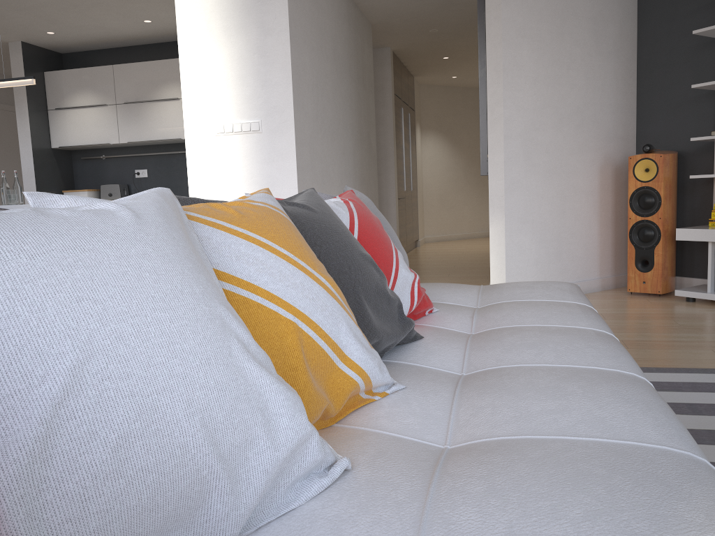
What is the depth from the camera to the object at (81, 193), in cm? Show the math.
Edge pixels: (63, 193), (100, 193)
True size across the line of sight ≈ 41.2 cm
Apparent size = 100 − 63 = 37 px
Focal length ≈ 620 px
Distance = focal length × true size ÷ apparent size = 620 × 41.2 ÷ 37 = 690.4 cm
